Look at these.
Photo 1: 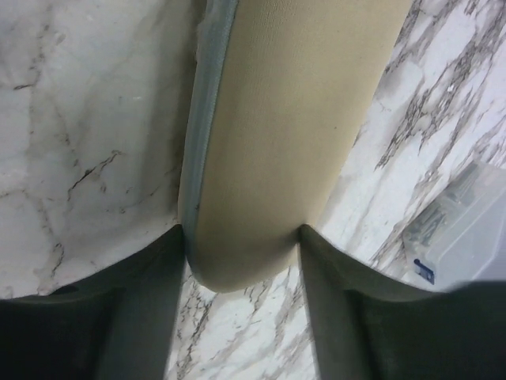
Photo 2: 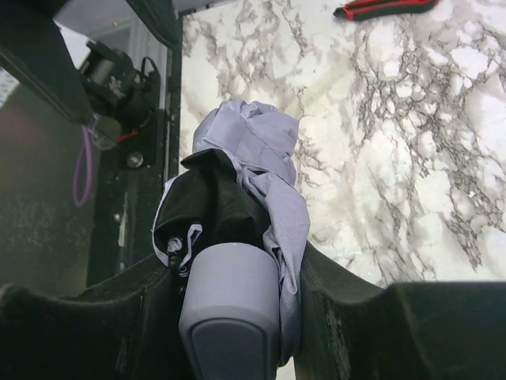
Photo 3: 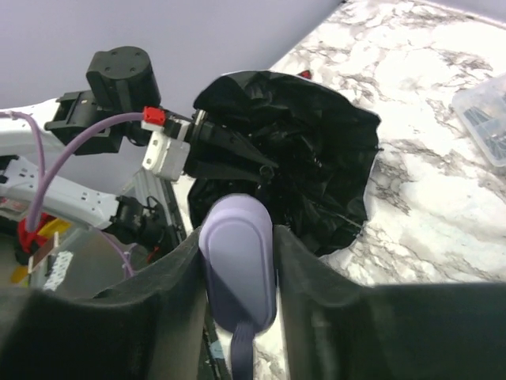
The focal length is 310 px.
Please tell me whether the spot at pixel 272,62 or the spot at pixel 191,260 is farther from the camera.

the spot at pixel 272,62

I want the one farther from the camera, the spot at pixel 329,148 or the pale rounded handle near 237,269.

the spot at pixel 329,148

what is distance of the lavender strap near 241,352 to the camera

10.6cm

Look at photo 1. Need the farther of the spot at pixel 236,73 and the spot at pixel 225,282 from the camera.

the spot at pixel 225,282

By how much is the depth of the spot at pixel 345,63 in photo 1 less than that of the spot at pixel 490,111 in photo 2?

29.7cm

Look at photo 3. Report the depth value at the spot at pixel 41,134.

39.2cm

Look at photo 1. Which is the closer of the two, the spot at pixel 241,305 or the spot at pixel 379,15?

the spot at pixel 379,15

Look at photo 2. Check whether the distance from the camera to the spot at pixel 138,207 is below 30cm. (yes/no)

no

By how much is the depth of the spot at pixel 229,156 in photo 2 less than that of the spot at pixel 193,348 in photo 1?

11.6cm

